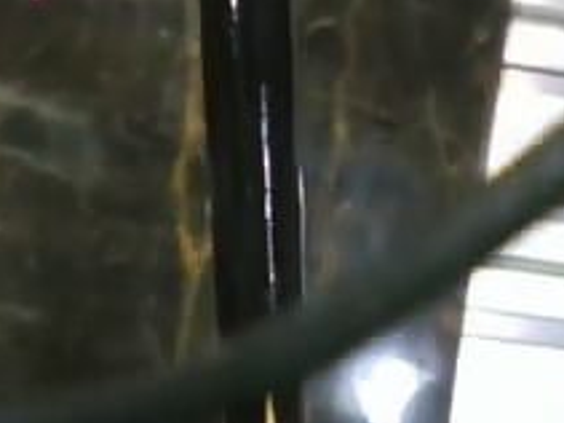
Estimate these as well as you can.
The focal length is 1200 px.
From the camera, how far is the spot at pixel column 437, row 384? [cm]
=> ~37.7 cm
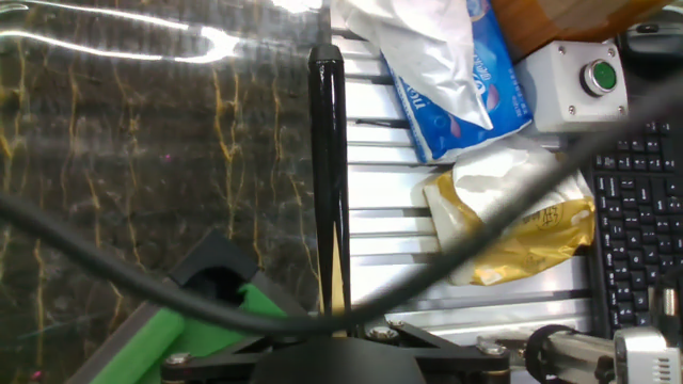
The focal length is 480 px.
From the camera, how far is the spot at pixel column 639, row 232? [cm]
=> ~46.4 cm
